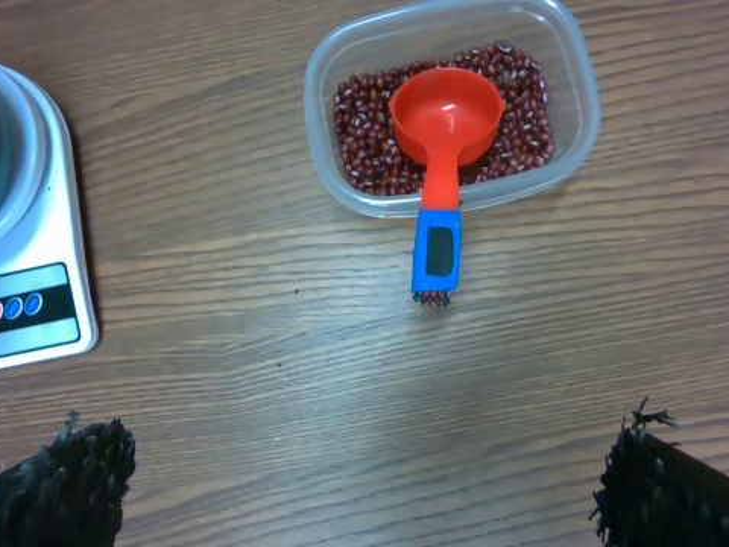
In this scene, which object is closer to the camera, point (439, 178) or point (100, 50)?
point (439, 178)

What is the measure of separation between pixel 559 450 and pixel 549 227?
14.6 cm

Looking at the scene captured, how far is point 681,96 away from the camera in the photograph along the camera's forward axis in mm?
332

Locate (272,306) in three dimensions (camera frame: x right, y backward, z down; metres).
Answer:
(-0.063, -0.341, 0.022)

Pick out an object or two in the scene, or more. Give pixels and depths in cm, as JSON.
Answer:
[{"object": "orange-red scoop", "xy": [442, 129], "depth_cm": 31.3}]

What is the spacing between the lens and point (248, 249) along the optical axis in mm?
347

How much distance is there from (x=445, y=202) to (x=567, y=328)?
0.135 metres

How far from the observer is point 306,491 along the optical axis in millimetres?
326

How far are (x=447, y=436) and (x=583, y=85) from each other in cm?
22.7

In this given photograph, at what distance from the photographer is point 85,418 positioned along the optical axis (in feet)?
1.129

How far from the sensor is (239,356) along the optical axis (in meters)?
0.339

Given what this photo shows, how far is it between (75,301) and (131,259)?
0.149 feet

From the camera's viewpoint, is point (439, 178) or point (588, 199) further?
point (588, 199)

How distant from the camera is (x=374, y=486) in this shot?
32.2 cm

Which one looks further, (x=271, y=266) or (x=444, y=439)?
(x=271, y=266)

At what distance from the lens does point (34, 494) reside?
6.9 centimetres

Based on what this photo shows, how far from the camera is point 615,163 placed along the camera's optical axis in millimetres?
330

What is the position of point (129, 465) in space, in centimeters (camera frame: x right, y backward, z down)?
(-4.6, -9.7, 3.7)
